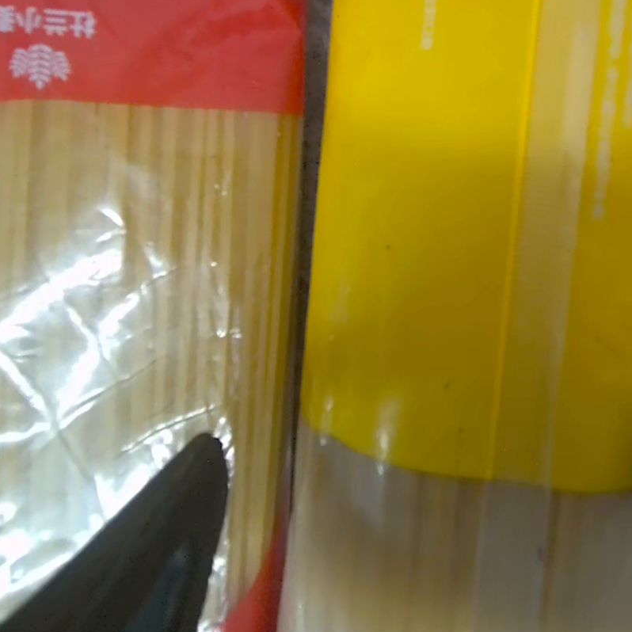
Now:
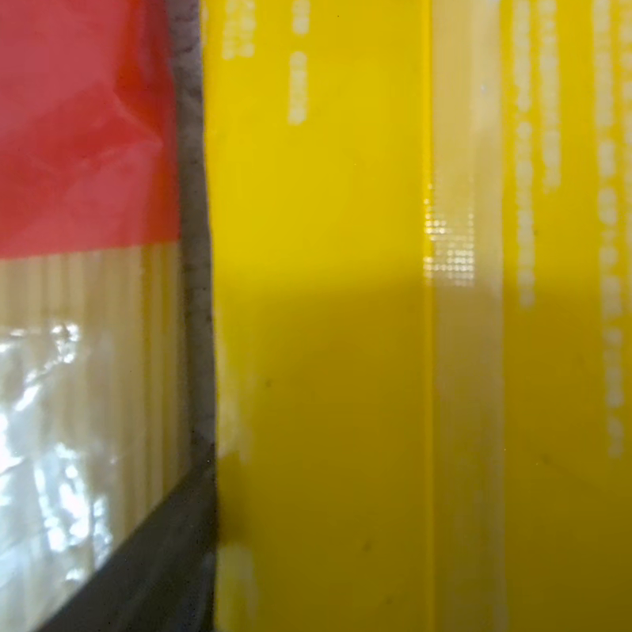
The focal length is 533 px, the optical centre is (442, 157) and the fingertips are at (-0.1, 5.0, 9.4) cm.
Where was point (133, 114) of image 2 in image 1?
[280, 4]
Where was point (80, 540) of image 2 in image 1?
[221, 332]
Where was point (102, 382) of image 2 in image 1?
[242, 216]
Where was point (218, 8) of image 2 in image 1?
out of view
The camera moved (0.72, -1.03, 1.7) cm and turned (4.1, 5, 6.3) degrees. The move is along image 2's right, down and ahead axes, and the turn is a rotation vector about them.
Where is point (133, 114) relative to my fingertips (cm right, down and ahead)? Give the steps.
Same point in image 1: (280, 4)
Lens distortion: small
Corrected for the turn = (280, 4) rotated by (-4.1, -5, -6.3) degrees = (217, 62)
Shift in x = 217 - 133 = 84 px
Pixels from centre = 217 - 442 = -225 px
Depth = (focal length * move right - pixels from centre * move ahead) / shift = (533 * 0.72 - (-225) * 1.7) / 84 = (383.76 - (-382.5)) / 84 = 766.26 / 84 = 9.1 cm
Right of the camera = (x - centre x) * depth / focal length = (133 - 442) * 9.1 / 533 = -5.3 cm
Down from the camera = (y - centre y) * depth / focal length = (114 - 157) * 9.1 / 533 = -0.7 cm
From the fingertips = (right, down, depth) - fingertips = (-5.3, -0.7, 9.1) - (-0.1, 5.0, 9.4) = (-5.2, -5.7, -0.3) cm
Would the fingertips close on that exact spot? no
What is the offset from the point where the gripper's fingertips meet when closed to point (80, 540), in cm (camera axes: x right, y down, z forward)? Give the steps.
Same point in image 1: (221, 332)
Lens distortion: small
Corrected for the turn = (221, 332) rotated by (-4.1, -5, -6.3) degrees = (182, 411)
Shift in y = 411 - 540 = -129 px
Pixels from centre = 411 - 157 = 254 px
Depth = (focal length * move down - pixels from centre * move ahead) / shift = (533 * (-1.03) - 254 * 1.7) / (-129) = (-548.99 - 431.8) / (-129) = -980.79 / (-129) = 7.6 cm
Right of the camera ≈ -5.2 cm
Down from the camera ≈ 5.1 cm
From the fingertips = (right, down, depth) - fingertips = (-5.2, 5.1, 7.6) - (-0.1, 5.0, 9.4) = (-5.1, 0.1, -1.8) cm
Would the fingertips close on that exact spot? no
